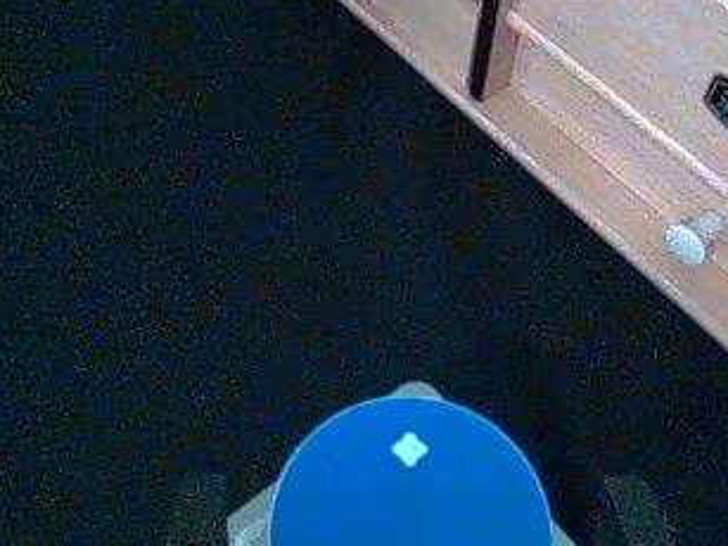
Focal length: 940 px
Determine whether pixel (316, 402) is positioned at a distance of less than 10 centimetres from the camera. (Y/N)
N.
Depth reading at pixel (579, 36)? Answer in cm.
24.4 centimetres.
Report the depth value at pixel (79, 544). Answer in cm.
23.1 centimetres.
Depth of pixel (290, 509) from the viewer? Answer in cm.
18.1 centimetres.
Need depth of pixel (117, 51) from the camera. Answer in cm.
30.9 centimetres.
